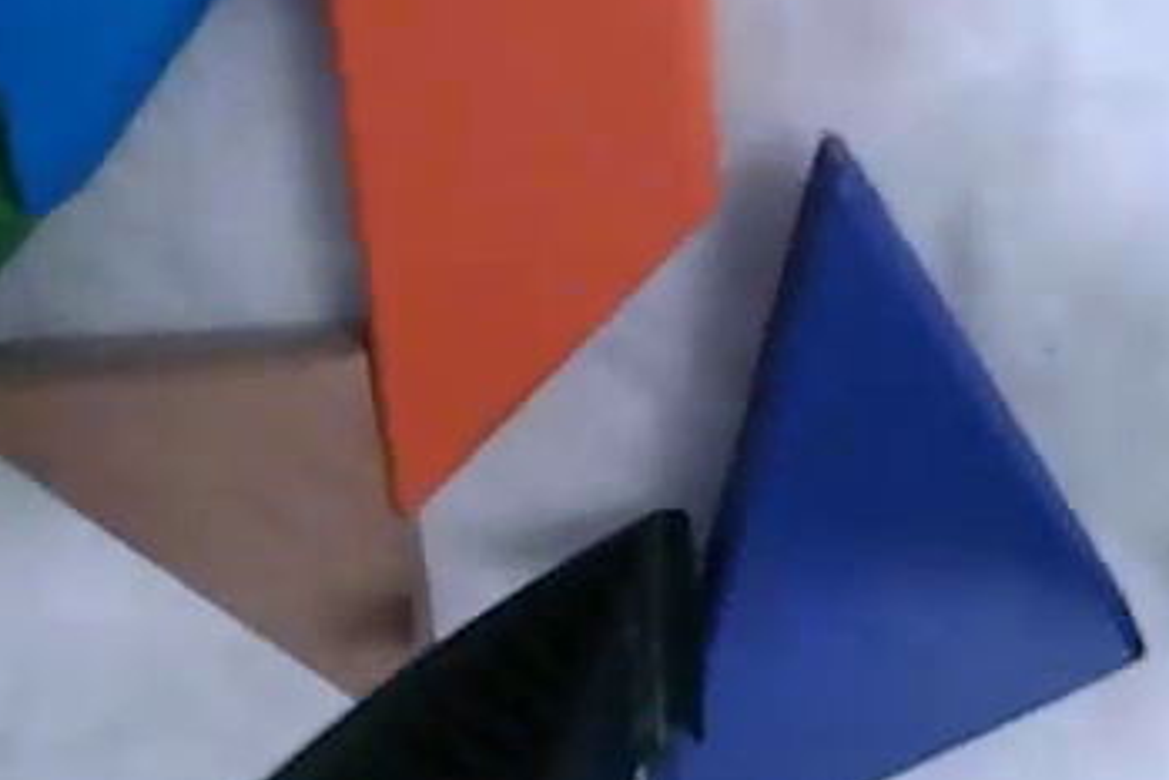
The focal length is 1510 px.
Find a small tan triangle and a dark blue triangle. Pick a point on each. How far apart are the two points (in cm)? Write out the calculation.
Small tan triangle: pixel (222, 456), depth ≈ 11.1 cm
Dark blue triangle: pixel (916, 590), depth ≈ 11.4 cm
Difference across the image ≈ 5.2 cm
Depth difference = 11.4 − 11.1 = 0.3 cm
Distance = √(difference across the image² + depth difference²) = √(5.2² + 0.3²) = 5.2 cm
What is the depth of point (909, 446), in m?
0.109
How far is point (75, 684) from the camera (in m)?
0.128
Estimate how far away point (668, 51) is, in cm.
9.7
